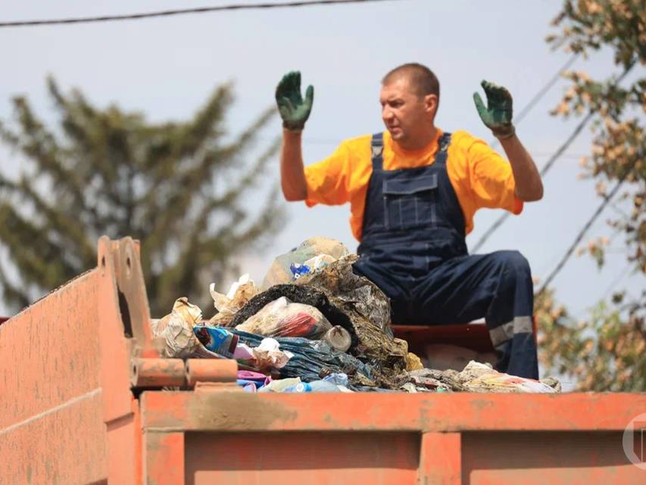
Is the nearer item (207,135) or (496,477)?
(496,477)

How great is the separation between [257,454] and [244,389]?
0.66 m

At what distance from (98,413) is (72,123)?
4056cm

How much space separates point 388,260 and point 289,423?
4469 mm

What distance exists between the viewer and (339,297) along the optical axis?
840 cm

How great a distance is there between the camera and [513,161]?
33.1 ft

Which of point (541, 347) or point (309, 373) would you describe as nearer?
point (309, 373)

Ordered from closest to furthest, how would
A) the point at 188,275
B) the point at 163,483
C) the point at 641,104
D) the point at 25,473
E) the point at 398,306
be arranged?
the point at 163,483 → the point at 25,473 → the point at 398,306 → the point at 641,104 → the point at 188,275

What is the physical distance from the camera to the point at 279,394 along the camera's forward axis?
5.77 meters

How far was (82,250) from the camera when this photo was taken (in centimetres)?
4383

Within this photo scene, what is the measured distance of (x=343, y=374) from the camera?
23.9 feet

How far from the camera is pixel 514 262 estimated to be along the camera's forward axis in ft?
31.6

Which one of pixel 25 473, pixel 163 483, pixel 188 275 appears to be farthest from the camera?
pixel 188 275

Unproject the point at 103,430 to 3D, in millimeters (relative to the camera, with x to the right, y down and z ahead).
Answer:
(-464, 396, 5943)

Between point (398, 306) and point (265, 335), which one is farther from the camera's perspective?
point (398, 306)

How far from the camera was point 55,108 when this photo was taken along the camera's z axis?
152 feet

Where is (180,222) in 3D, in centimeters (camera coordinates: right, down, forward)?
(-228, -32, 4510)

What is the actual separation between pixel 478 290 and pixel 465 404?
3823mm

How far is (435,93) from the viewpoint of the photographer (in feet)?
36.1

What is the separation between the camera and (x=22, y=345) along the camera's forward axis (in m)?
6.89

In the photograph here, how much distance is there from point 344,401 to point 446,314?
425 cm

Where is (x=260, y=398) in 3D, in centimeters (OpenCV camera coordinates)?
(-13, 31, 569)

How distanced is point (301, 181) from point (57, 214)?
34375 millimetres
